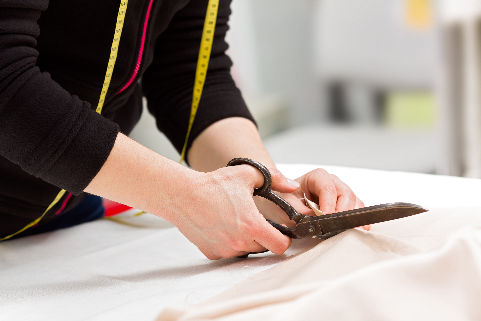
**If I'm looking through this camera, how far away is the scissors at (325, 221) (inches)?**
30.2 in

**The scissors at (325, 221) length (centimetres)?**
25.0 cm

